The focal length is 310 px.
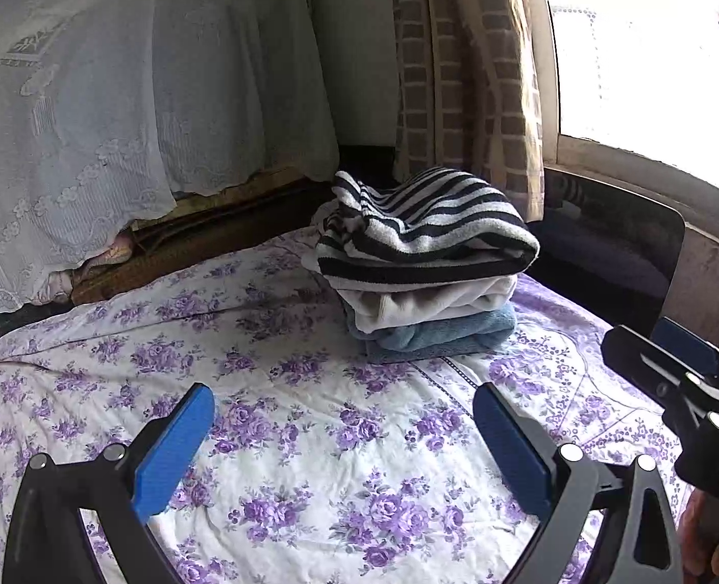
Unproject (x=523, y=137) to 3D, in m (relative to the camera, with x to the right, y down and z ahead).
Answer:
(0.230, -0.214, 0.356)

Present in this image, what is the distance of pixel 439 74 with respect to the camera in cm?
40.8

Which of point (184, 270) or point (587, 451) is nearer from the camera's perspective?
point (587, 451)

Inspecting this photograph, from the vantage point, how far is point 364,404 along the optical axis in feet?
0.925

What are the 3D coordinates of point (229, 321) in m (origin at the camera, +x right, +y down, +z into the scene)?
(-0.170, 0.038, 0.386)

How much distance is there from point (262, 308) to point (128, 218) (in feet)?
1.215

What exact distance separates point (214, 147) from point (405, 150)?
1.268 feet

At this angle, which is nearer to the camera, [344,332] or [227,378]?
[227,378]

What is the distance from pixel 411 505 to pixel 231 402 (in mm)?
194

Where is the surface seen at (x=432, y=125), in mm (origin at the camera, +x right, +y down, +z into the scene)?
(127, -282, 470)

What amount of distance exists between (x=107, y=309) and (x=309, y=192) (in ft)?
1.744

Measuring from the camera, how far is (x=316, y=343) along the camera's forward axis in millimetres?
362

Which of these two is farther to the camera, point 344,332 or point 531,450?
point 344,332

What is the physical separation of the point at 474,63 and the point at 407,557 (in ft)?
1.981

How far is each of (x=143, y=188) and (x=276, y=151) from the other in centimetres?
32.5

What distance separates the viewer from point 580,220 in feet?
1.779

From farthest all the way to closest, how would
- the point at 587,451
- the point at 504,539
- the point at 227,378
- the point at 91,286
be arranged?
1. the point at 91,286
2. the point at 227,378
3. the point at 587,451
4. the point at 504,539

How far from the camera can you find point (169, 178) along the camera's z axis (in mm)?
504

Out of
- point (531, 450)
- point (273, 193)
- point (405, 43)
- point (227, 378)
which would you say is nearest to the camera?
point (531, 450)

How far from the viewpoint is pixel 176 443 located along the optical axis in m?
0.074

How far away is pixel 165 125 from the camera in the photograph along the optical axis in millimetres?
459

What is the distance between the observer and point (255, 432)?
253 millimetres

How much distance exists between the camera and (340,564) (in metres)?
0.151
